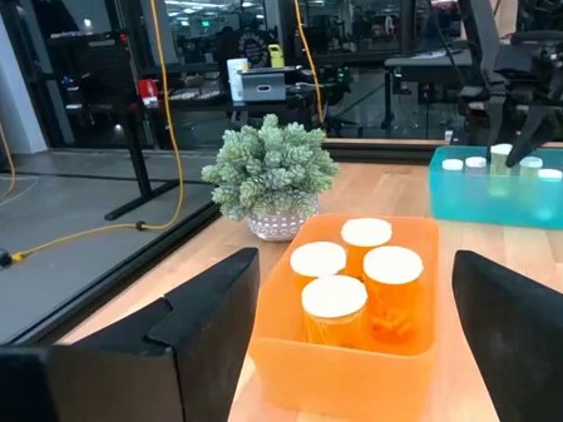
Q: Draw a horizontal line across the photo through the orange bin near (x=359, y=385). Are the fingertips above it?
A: Yes.
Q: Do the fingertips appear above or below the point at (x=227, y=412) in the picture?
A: Above.
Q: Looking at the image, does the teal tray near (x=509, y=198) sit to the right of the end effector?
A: Yes.
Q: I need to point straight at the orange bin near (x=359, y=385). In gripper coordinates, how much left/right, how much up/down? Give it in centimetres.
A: right by 1.2, down by 13.7
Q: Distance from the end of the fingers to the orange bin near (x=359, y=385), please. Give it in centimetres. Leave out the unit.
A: 17.0
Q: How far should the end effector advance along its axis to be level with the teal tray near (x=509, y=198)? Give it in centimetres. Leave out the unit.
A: 35.8
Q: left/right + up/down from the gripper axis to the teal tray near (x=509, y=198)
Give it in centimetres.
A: right by 21.2, down by 10.6
